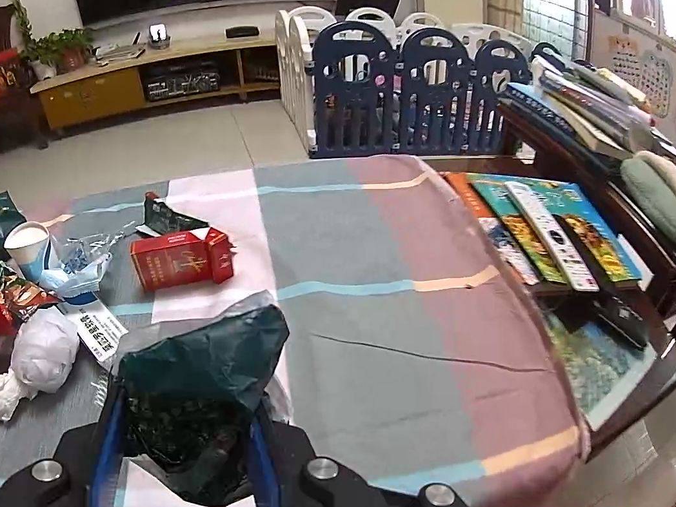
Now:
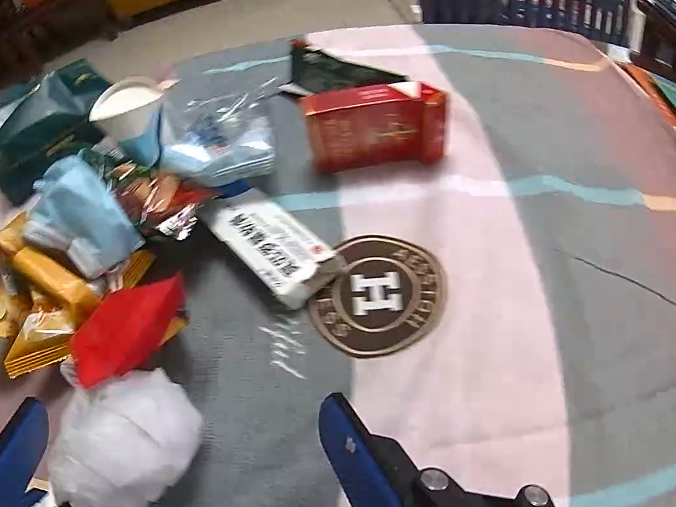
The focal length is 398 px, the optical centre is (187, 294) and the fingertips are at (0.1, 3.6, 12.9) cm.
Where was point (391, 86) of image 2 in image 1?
[191, 232]
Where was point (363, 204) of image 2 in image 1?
[165, 310]
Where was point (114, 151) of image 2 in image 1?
[16, 270]
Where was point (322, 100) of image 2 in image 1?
[141, 244]
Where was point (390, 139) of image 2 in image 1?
[189, 267]
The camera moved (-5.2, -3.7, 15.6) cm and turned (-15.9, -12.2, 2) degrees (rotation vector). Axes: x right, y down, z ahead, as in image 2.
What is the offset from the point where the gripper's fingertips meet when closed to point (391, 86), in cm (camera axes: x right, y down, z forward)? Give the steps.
In image 1: (191, 232)
Lens distortion: too large to triangulate
Estimated depth ~ 20.9 cm
Right of the camera ~ 13.3 cm
Down from the camera ~ -13.6 cm
Offset = (right, down, depth) - fingertips = (13.3, -13.6, 20.9) - (0.1, 3.6, 12.9) = (13.2, -17.2, 8.0) cm
Between the fingers? no
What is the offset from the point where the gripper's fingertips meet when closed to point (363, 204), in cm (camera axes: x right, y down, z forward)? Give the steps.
In image 1: (165, 310)
Lens distortion: too large to triangulate
Estimated depth ~ 23.9 cm
Right of the camera ~ 11.6 cm
Down from the camera ~ -6.0 cm
Offset = (right, down, depth) - fingertips = (11.6, -6.0, 23.9) - (0.1, 3.6, 12.9) = (11.5, -9.6, 11.0) cm
Between the fingers? no
